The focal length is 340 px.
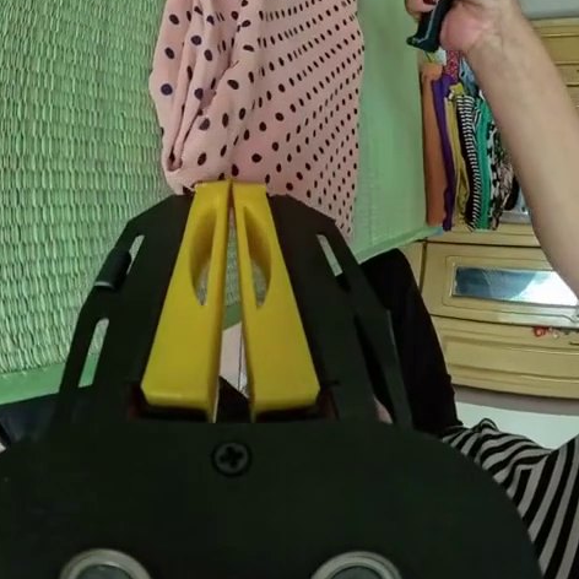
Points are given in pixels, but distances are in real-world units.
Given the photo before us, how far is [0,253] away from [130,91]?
104mm

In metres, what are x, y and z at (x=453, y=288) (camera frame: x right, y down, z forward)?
(0.789, 0.028, 1.612)

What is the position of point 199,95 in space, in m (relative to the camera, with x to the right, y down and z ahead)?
(-0.045, -0.098, 0.153)

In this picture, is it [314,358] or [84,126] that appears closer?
[314,358]

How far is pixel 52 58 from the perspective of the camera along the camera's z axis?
105 millimetres

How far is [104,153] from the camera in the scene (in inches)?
5.56

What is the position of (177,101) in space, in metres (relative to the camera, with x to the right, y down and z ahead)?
(-0.057, -0.095, 0.153)

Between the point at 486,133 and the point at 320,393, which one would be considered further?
the point at 486,133

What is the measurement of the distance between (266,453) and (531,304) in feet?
5.91

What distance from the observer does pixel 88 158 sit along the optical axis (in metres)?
0.14

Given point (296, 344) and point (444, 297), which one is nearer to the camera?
point (296, 344)

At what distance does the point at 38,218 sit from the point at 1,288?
3.5 centimetres

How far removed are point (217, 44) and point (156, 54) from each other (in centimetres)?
3.6

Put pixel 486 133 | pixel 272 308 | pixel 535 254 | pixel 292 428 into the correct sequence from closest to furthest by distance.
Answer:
pixel 292 428 < pixel 272 308 < pixel 486 133 < pixel 535 254

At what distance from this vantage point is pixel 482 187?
0.78 metres

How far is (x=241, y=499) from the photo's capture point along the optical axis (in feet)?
0.17

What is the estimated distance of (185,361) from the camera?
2.87 inches

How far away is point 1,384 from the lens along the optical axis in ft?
0.38

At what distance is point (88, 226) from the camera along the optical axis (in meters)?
0.14

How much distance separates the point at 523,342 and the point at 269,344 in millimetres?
1821

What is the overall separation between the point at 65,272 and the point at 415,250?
5.309ft

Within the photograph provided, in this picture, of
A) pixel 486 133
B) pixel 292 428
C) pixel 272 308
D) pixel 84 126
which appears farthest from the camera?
pixel 486 133

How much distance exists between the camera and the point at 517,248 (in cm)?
143.8
